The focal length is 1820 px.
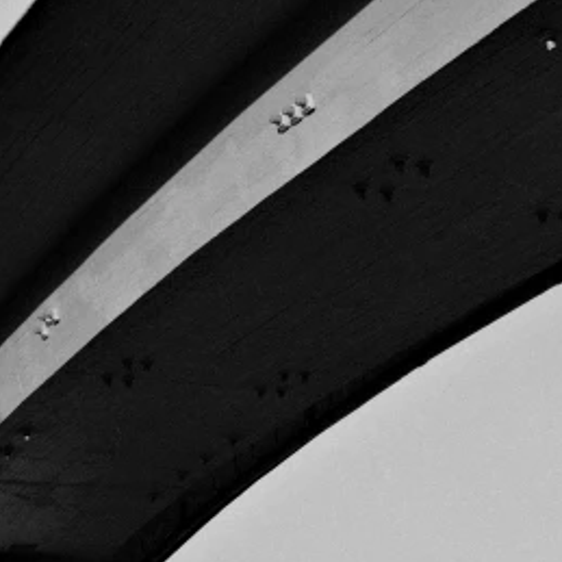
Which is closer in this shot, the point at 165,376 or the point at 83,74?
the point at 83,74

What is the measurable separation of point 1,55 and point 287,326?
5.77m

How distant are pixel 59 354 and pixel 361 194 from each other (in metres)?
6.11

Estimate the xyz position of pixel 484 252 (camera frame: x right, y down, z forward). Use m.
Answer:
(2.22, -0.30, 20.06)

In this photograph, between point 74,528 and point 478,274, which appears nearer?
point 478,274

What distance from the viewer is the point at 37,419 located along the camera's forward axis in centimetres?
2511

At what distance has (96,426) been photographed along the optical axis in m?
25.8

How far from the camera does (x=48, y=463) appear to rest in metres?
27.7

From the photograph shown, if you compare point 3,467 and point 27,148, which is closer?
point 27,148

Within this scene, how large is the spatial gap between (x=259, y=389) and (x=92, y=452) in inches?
149

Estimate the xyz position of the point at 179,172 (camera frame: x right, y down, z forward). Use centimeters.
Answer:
(-108, -115, 1941)

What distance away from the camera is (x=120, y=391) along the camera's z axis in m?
24.0

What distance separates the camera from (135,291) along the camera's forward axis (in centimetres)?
2036

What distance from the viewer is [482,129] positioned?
1674 centimetres

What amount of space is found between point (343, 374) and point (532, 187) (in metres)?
6.54

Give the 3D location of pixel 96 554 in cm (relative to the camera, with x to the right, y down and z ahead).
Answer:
(-349, 517, 3419)

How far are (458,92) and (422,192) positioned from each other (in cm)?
232

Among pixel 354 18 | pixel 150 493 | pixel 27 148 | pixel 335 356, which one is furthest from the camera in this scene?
pixel 150 493

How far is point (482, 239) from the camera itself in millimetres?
19690

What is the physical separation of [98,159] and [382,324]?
4.41 m

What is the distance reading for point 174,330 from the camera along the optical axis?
21.7 meters

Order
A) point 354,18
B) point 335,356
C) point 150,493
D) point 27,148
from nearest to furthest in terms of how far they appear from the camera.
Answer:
point 354,18 → point 27,148 → point 335,356 → point 150,493

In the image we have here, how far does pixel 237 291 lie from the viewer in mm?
20530
